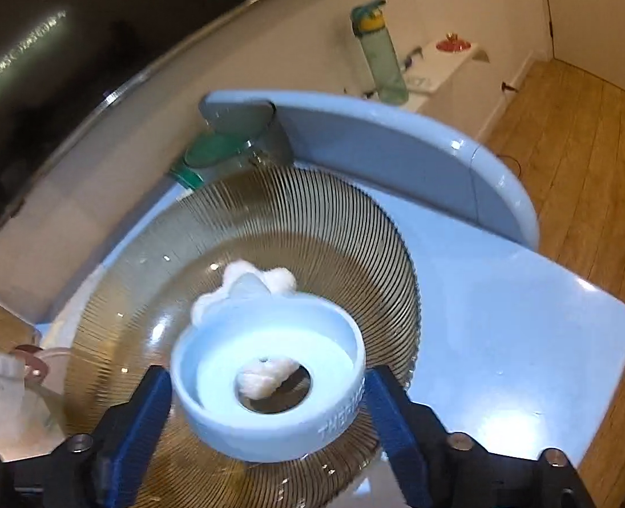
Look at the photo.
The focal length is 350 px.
Given the spot at pixel column 180, row 310 and the spot at pixel column 8, row 405, return the one farther from the camera. The spot at pixel column 180, row 310.
Give me the range from the camera to the spot at pixel column 555, row 316. I need it in inches. 8.0 in.
Tell which is farther away: the pale blue table near column 519, row 332 or the spot at pixel column 324, row 291. Don't guess: give "None" if it isn't shown. The spot at pixel column 324, row 291.
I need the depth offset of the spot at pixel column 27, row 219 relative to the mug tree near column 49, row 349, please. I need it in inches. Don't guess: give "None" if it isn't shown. None
